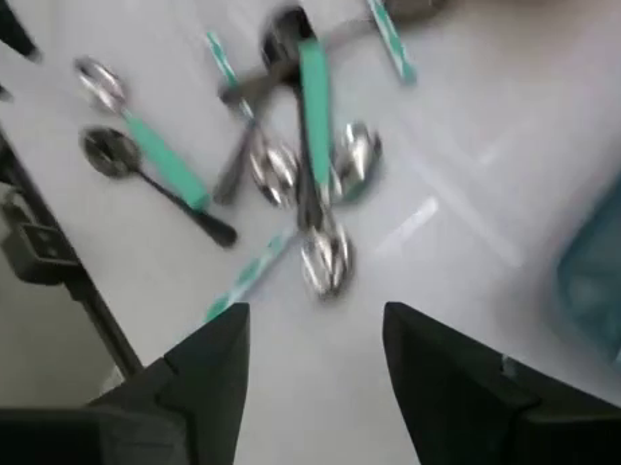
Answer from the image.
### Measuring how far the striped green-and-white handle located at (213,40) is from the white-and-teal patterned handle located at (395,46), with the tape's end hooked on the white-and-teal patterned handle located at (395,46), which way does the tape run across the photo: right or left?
left

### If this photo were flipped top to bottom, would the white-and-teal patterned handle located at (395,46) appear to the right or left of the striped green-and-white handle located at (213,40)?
right

